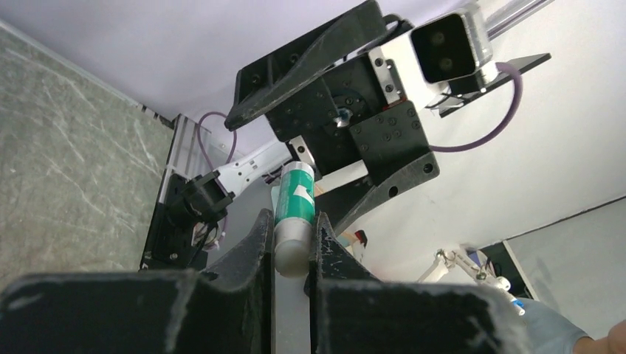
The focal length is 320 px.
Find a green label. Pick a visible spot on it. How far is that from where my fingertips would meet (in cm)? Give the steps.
Where the fingertips would meet: at (299, 216), depth ≈ 14.9 cm
Green label: at (296, 204), depth ≈ 14.1 cm
Forward = object depth - fingertip depth = 14.1 - 14.9 = -0.8 cm
Right of the fingertips ≈ -0.1 cm
Down from the fingertips ≈ -0.6 cm
Straight-line distance = √(forward² + right² + down²) = √((-0.8)² + (-0.1)² + (-0.6)²) = 1.0 cm
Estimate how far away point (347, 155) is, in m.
0.26
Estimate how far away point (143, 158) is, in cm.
65.4
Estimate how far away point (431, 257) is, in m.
2.23
